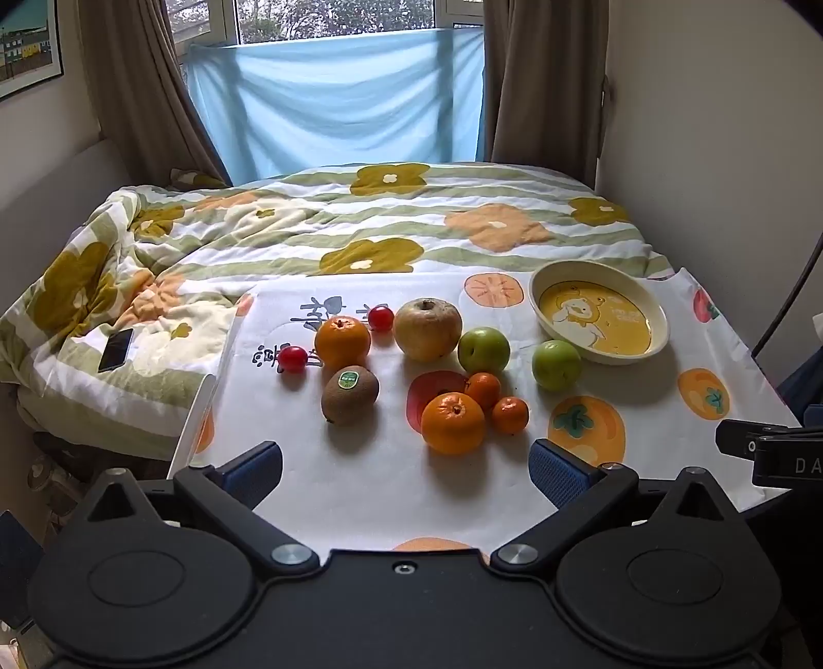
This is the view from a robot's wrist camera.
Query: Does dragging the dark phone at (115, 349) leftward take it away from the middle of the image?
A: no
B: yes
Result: B: yes
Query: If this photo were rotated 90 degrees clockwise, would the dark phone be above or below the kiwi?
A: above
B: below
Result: A: above
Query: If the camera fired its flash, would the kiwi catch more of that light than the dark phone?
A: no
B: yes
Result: B: yes
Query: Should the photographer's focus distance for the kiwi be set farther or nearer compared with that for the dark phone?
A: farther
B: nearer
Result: B: nearer
